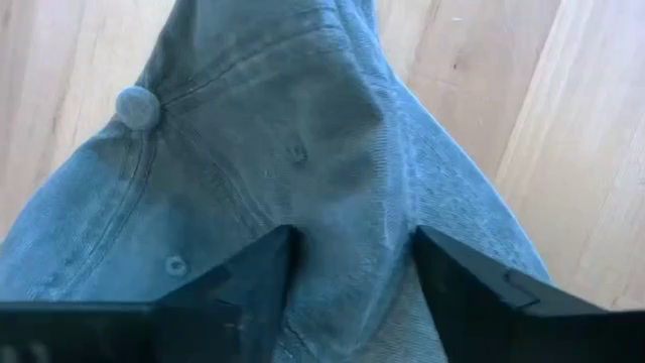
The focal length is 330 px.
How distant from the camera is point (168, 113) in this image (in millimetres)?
119

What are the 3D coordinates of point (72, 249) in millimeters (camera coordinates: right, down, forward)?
(-86, 22, 110)

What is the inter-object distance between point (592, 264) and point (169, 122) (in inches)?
7.60

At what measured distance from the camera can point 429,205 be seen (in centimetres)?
12.0

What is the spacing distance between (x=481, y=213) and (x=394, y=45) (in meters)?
0.08

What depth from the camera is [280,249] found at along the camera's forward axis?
0.288 feet

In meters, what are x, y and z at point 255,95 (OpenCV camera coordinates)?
(-0.024, -0.031, 0.111)

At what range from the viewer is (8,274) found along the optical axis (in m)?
0.10

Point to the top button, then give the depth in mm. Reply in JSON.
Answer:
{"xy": [136, 106], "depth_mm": 112}

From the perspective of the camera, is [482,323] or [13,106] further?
[13,106]

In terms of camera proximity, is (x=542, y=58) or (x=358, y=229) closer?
(x=358, y=229)

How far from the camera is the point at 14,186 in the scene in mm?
158

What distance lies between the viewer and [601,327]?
4.3 cm

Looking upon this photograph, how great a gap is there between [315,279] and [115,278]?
0.231 ft

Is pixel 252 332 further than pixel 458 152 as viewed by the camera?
No

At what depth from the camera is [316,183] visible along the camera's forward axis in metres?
0.11

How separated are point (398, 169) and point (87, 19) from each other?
0.519 feet

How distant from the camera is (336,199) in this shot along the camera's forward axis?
10.7cm

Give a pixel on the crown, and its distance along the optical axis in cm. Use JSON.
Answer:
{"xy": [348, 202], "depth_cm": 10.5}
